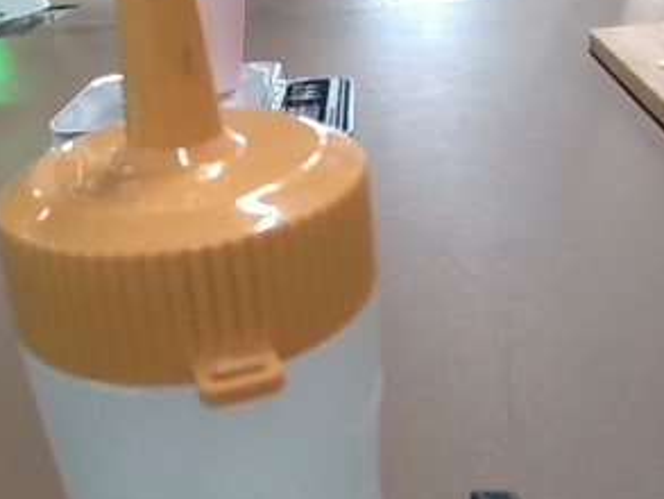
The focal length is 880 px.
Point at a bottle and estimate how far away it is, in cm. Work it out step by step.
Location: (209, 481)
Edges: (16, 326), (375, 286)
Span in the image = √((375 - 16)² + (326 - 286)²) = 361 px
Actual span ≈ 4.7 cm
Depth = focal length · actual span / span in the image = 880 · 4.7 / 361 = 11.5 cm
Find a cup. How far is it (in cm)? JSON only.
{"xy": [223, 17], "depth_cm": 56.9}
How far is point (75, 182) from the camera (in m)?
0.11
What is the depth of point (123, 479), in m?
0.11
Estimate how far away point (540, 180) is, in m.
0.50
